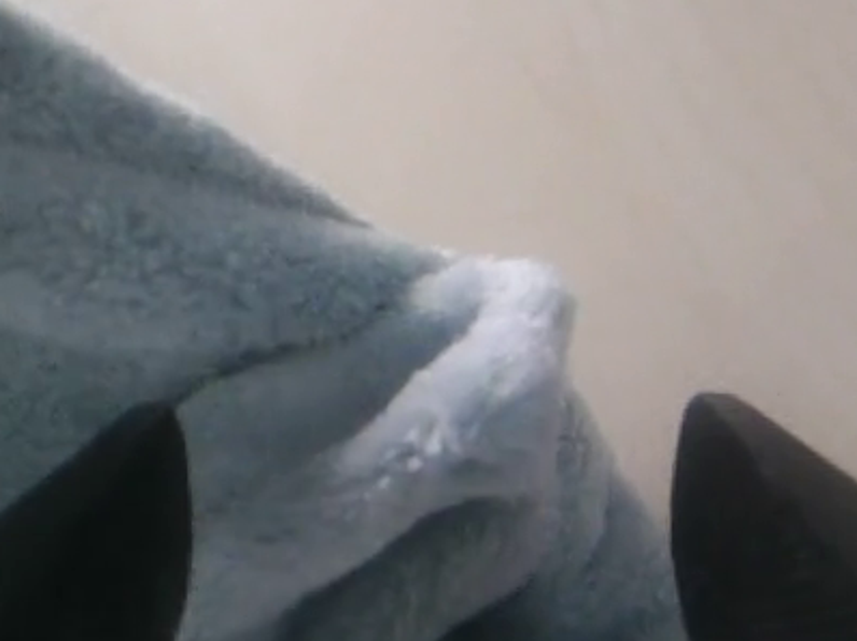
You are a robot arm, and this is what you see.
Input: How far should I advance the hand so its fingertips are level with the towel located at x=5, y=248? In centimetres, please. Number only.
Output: 1.4
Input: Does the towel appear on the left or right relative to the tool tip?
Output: left
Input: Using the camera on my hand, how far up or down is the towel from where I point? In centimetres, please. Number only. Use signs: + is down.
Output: -2.8
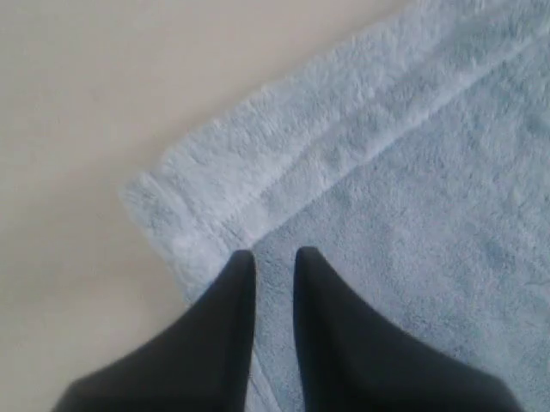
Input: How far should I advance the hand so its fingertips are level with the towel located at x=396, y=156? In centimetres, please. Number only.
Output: 8.7
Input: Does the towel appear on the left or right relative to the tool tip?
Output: right
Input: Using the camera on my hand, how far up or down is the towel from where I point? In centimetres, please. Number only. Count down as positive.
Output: -1.6
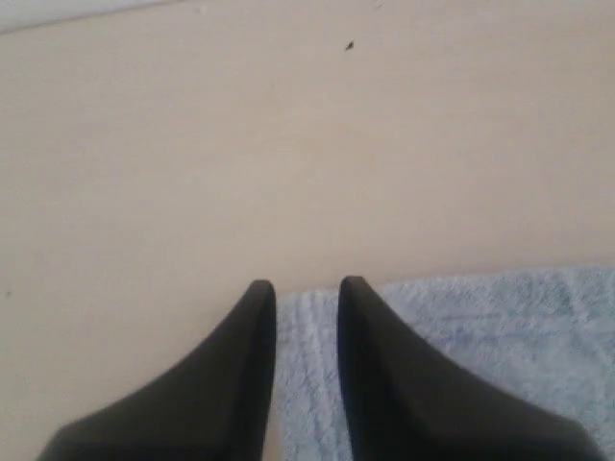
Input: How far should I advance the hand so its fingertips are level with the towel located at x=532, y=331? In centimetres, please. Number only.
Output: 5.3
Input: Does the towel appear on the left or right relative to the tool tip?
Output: right
